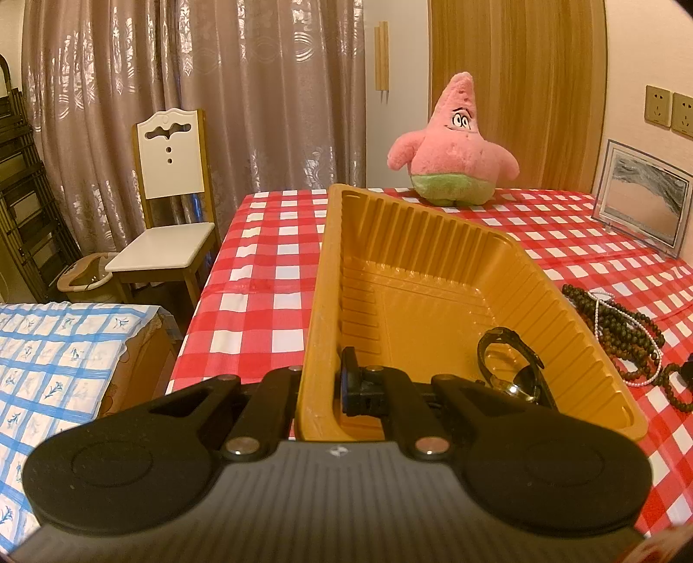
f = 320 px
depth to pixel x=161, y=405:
6.7 cm
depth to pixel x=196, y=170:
124.1 cm
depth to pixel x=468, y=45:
46.3 cm
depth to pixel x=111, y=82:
103.4 cm
